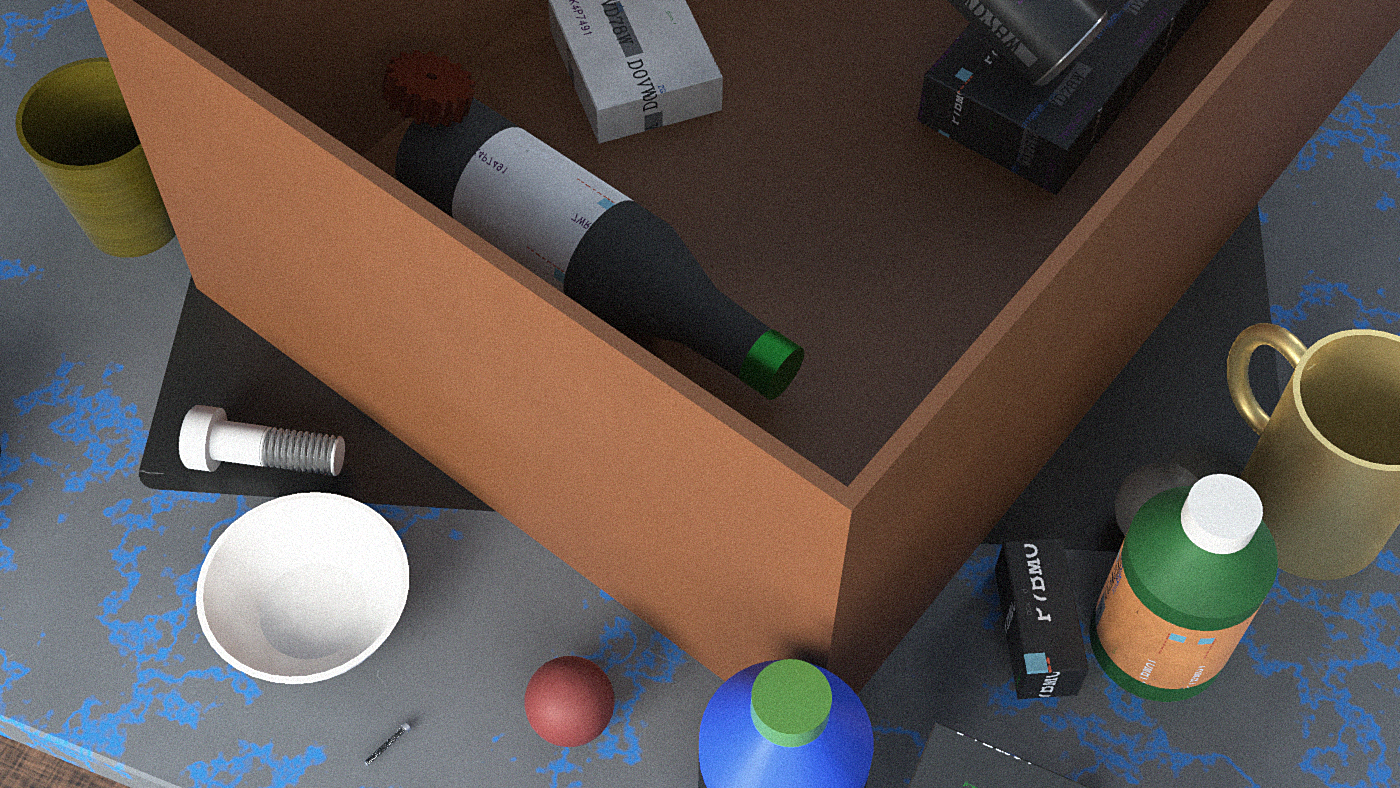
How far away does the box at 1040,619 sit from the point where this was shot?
About 0.827 m from the camera.
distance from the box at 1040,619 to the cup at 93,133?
Somewhere around 0.540 m.
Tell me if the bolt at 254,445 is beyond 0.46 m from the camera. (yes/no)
Yes
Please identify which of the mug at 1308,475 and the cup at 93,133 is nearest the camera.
Should be the mug.
